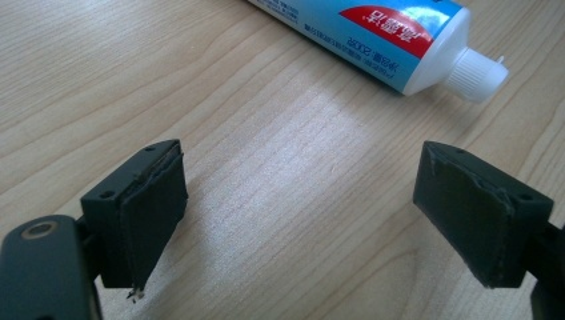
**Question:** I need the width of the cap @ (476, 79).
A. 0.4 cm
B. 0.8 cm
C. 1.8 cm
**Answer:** C.

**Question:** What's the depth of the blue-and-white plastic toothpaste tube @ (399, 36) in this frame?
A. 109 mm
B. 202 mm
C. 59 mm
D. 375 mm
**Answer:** A.

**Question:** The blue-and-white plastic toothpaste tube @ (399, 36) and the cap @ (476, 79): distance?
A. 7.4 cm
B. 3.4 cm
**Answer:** B.

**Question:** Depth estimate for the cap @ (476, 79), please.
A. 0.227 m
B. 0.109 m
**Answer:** B.

